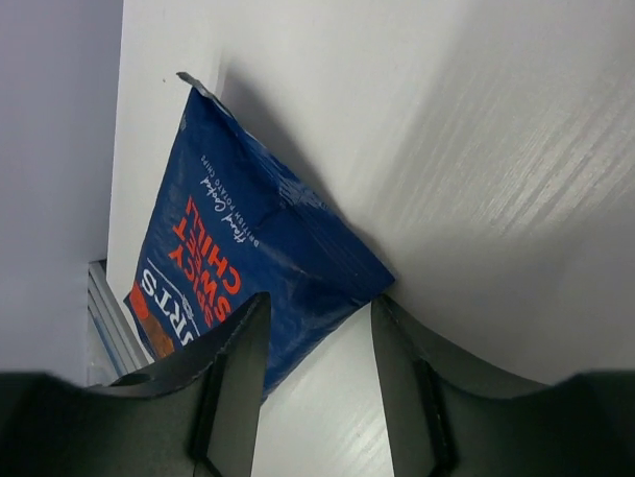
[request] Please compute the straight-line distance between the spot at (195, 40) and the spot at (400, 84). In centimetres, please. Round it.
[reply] 14 cm
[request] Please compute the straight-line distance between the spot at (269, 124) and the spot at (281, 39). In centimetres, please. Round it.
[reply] 3 cm
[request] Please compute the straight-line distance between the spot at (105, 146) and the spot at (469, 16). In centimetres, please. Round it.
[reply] 36 cm
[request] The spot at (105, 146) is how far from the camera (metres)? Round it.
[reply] 0.38 m
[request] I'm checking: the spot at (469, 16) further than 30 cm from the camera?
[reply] nope
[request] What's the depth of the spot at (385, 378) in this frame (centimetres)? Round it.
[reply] 12 cm
